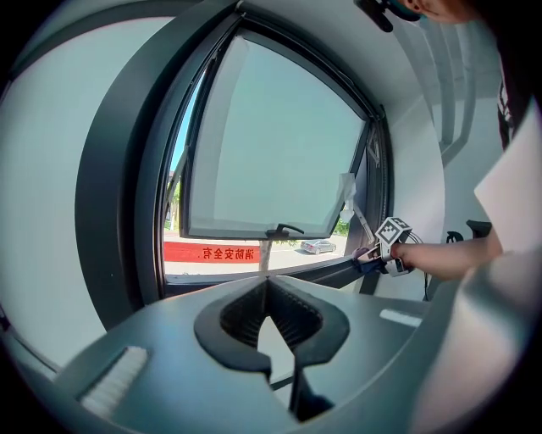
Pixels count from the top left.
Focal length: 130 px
Operator: Say the depth of the point at (187,133). (in meters) No need to be exact.
Robot: 0.30
Operator: Say the depth of the point at (380,250). (in meters) No need to be exact.
Robot: 0.30
Operator: Say the depth of the point at (262,146). (in meters) No need to be exact.
Robot: 0.44
Operator: Say the depth of the point at (361,125). (in meters) No need to be exact.
Robot: 0.57
Operator: Say the depth of the point at (358,147). (in meters) No need to be exact.
Robot: 0.60
Operator: Say the depth of the point at (207,155). (in meters) No need to be exact.
Robot: 0.37
Operator: Tell me the distance between the camera and the point at (377,143). (in meters) No need to be exact.
Robot: 0.51
